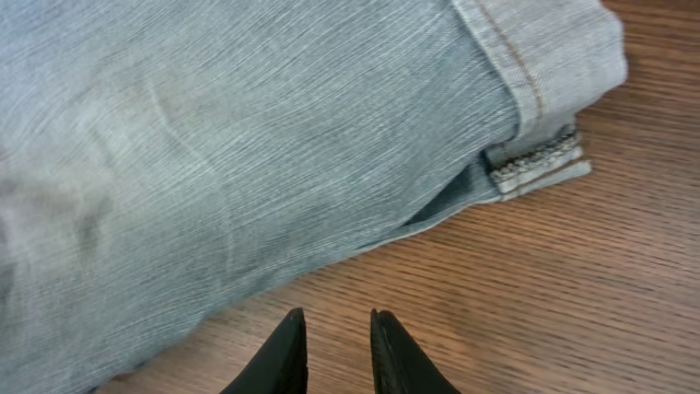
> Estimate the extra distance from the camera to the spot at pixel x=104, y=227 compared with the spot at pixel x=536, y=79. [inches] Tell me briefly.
by 2.8 in
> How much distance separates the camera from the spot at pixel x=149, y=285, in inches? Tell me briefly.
6.9 in.
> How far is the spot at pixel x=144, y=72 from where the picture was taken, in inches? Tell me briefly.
About 6.6 in.
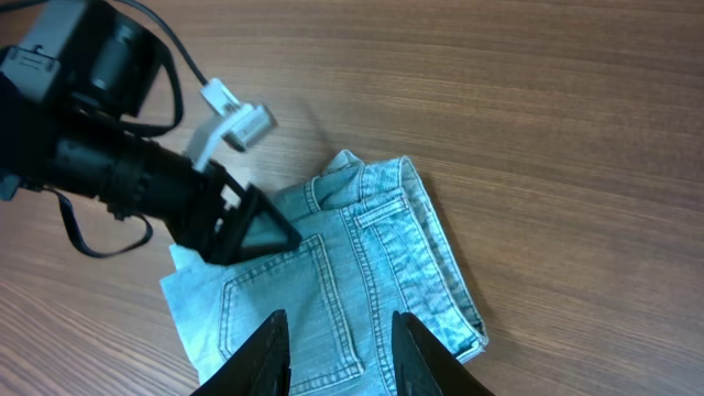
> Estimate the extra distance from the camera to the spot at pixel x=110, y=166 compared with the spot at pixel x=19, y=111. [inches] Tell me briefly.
by 1.8 in
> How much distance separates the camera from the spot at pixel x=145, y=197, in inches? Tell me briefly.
10.1 in.
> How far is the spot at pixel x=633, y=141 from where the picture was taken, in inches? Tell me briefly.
About 12.8 in.
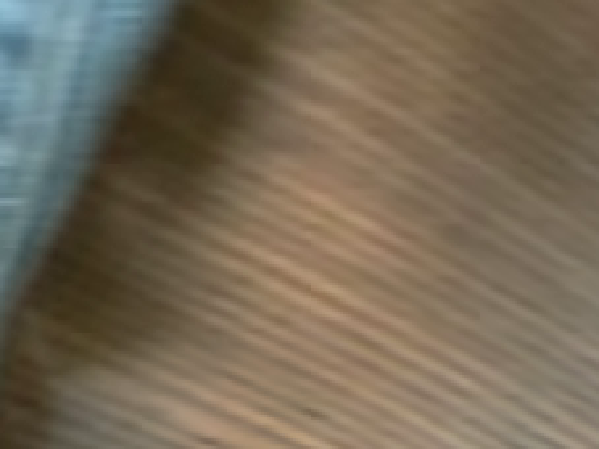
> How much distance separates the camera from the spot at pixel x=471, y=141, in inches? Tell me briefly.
4.3 in.
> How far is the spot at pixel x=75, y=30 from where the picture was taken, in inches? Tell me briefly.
About 3.8 in.
